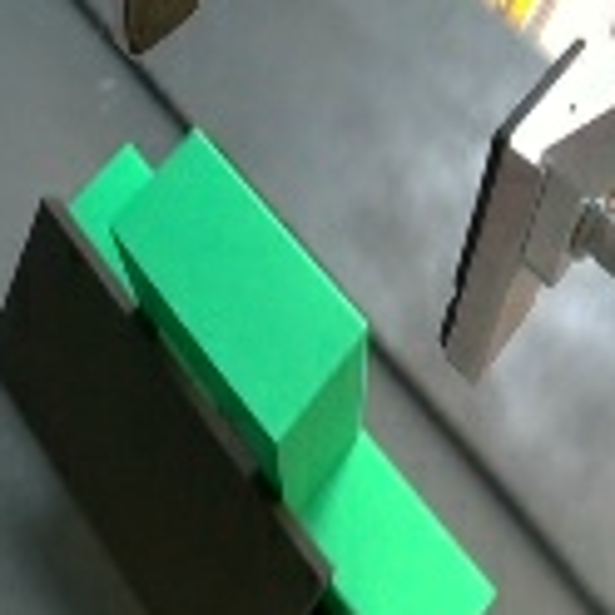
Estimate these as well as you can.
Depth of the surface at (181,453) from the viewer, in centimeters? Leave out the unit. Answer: 21.0
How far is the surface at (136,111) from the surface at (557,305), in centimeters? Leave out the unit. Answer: 26.1
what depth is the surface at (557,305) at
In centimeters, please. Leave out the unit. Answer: 44.5
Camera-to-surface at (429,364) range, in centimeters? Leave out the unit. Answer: 43.1
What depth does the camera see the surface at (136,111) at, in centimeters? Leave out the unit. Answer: 46.9
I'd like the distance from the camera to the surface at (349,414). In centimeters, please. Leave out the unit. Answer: 20.8
